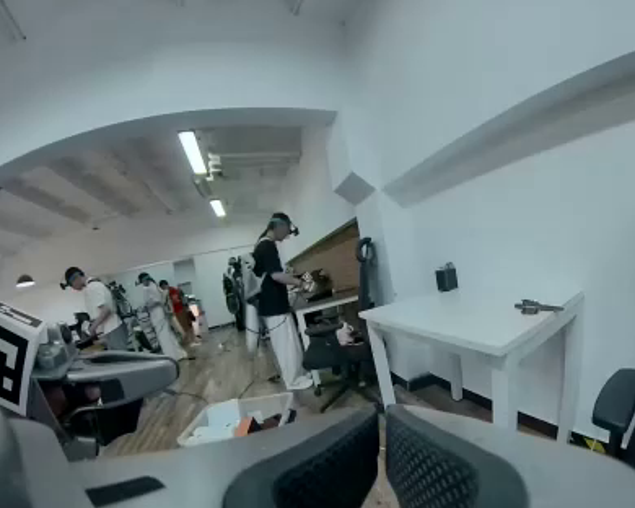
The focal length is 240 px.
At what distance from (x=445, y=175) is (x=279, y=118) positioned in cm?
138.2

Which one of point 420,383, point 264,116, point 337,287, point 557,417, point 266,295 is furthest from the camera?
point 337,287

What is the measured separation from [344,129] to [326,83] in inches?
19.49

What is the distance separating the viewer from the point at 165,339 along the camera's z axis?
4.02 metres

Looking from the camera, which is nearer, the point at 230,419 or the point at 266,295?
the point at 230,419

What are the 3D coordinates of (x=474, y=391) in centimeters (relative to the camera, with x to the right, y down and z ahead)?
(99.5, 90.4, 123.5)

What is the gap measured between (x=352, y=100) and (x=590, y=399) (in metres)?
2.44

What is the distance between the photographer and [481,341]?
1.660 ft

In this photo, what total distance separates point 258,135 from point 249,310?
2.89 m

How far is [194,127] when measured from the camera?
192.5 cm

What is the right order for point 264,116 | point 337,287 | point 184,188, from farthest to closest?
1. point 184,188
2. point 337,287
3. point 264,116

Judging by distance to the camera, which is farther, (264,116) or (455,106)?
(264,116)

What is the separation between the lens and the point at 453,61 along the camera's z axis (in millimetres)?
932

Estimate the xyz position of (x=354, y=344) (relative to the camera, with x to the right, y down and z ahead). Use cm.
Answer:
(25.4, 66.6, 172.5)

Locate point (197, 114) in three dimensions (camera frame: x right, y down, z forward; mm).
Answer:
(-924, -1033, 1741)

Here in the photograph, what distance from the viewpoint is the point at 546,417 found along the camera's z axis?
0.72 metres

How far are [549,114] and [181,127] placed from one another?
2.40m

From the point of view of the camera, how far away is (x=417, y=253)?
1676mm

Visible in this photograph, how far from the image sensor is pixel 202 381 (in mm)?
2888

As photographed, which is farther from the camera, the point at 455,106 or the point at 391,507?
the point at 455,106

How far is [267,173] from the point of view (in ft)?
16.97

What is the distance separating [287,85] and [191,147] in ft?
7.11

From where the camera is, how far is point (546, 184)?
2.424 feet
